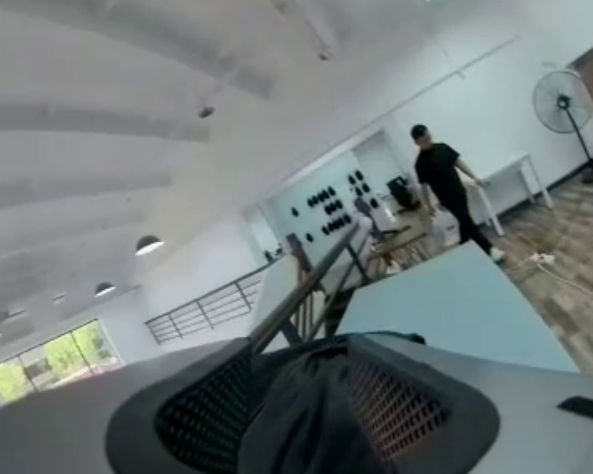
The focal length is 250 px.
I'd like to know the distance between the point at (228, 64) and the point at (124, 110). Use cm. 151 cm
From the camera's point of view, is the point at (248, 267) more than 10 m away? no
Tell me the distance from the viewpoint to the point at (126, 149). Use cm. 333 cm
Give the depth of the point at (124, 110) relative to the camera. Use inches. 105 in
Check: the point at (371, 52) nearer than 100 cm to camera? no
